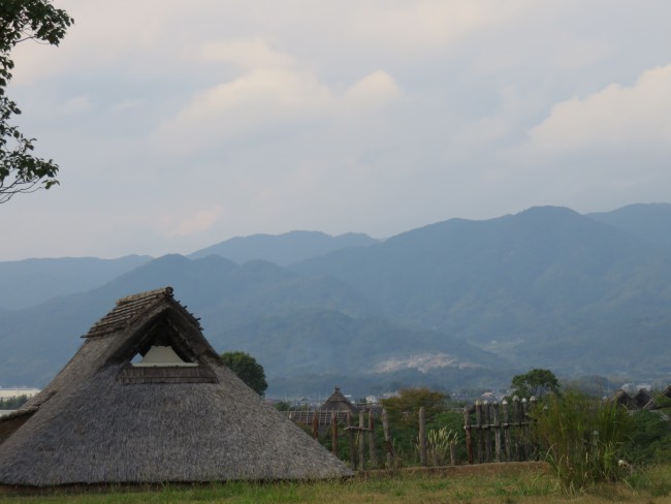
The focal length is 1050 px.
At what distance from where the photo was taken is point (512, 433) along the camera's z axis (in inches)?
1105

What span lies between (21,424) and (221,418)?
20.0ft

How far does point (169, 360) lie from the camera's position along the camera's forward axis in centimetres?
2538

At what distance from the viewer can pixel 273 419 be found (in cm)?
2419

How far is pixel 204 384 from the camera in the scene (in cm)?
2455

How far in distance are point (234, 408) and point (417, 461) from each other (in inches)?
272

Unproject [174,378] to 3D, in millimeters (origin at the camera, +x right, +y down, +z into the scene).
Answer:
(-3741, 2947, 24438)

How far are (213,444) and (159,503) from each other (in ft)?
15.2

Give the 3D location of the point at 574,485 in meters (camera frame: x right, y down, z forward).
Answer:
(3.90, 3.82, 17.11)

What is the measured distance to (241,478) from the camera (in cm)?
2186

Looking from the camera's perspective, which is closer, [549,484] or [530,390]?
[549,484]

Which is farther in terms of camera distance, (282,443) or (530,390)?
(530,390)

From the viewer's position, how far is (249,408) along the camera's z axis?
24.2 m

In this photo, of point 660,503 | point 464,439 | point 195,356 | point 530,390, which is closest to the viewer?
point 660,503

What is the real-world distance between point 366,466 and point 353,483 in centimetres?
703

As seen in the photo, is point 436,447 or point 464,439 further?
point 464,439

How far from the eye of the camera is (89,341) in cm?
2883

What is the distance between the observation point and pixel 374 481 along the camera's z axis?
2211 centimetres

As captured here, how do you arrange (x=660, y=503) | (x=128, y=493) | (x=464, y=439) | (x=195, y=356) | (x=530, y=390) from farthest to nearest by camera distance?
(x=530, y=390) > (x=464, y=439) > (x=195, y=356) > (x=128, y=493) > (x=660, y=503)

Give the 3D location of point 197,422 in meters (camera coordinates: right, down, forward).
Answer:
(-3.04, 3.76, 23.09)

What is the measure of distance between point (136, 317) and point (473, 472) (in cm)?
872

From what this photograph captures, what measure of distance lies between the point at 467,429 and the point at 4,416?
11677 millimetres

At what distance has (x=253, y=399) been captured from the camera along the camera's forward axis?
24953 millimetres
